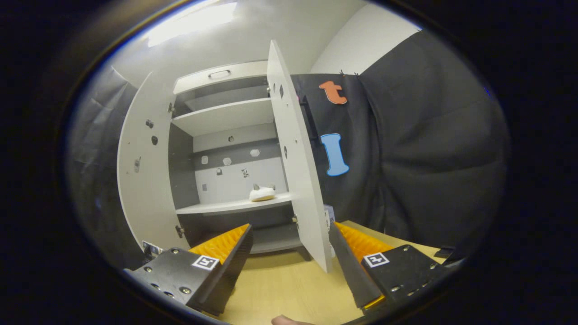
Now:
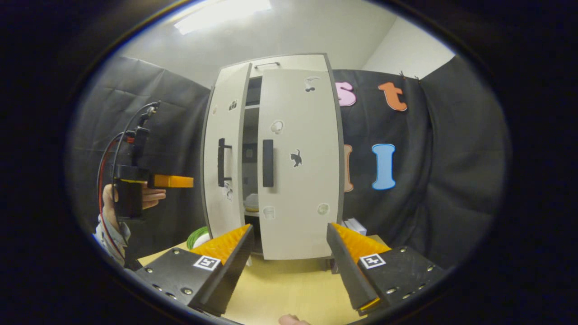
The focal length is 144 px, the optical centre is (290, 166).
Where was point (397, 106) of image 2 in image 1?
[338, 100]
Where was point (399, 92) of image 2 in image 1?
[338, 88]
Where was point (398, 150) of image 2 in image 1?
[344, 138]
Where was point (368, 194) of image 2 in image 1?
[326, 181]
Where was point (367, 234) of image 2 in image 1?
[338, 220]
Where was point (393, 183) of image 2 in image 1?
[346, 167]
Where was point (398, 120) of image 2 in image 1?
[340, 112]
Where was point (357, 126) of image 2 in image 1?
hidden
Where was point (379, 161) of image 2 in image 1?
[329, 150]
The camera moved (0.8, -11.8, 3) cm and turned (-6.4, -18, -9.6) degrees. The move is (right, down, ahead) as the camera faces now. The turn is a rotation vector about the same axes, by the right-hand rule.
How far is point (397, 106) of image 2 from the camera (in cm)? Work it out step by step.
In image 1: (338, 100)
Lens distortion: too large to triangulate
Depth by eye ≈ 71.6 cm
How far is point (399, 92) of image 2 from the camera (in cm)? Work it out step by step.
In image 1: (338, 88)
Lens distortion: too large to triangulate
Depth by eye ≈ 70.2 cm
